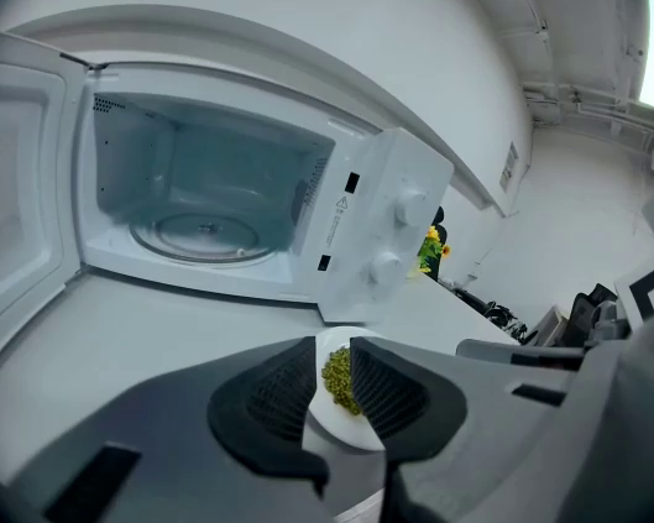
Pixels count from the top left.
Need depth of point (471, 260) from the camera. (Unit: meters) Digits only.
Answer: 2.205
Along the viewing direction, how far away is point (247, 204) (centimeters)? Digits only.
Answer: 41.0
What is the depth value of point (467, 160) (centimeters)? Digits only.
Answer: 116.5
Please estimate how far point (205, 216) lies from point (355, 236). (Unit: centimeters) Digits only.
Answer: 31.2
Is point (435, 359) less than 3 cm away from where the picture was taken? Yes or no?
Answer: No.
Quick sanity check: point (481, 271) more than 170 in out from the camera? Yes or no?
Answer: No.
